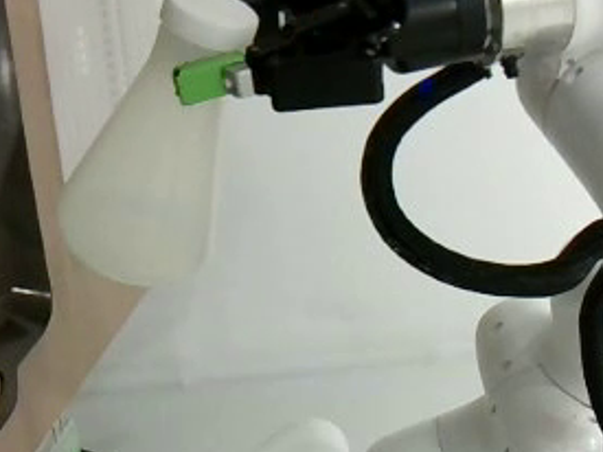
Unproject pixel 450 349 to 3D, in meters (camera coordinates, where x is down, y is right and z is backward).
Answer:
(0.275, 0.341, -1.770)

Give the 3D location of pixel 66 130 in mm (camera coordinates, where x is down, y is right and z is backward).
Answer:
(-93, -217, -719)

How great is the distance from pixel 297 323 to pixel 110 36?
45.40 inches

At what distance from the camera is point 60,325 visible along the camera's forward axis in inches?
26.81

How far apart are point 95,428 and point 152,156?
1567 mm

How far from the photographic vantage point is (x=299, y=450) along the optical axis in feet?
3.25

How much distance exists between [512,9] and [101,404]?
1.63m

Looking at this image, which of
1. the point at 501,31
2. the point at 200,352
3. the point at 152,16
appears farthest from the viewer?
the point at 200,352

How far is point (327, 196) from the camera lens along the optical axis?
5.654 ft

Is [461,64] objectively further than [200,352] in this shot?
No

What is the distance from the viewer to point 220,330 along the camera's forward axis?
71.11 inches

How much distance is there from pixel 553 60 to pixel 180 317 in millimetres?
1432

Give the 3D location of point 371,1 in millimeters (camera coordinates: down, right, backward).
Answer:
(-121, 39, -417)

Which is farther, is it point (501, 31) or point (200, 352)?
point (200, 352)

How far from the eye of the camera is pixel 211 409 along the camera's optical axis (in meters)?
1.84

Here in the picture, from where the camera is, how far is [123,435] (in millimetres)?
1851

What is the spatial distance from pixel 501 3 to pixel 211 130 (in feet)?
0.57

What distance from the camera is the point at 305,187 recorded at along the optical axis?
1.72m

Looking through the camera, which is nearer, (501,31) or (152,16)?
(501,31)

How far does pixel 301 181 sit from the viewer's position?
1718 mm

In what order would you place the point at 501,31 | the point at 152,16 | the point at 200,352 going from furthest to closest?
the point at 200,352 > the point at 152,16 > the point at 501,31

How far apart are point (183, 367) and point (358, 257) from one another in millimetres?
486

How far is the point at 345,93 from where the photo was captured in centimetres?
41.0
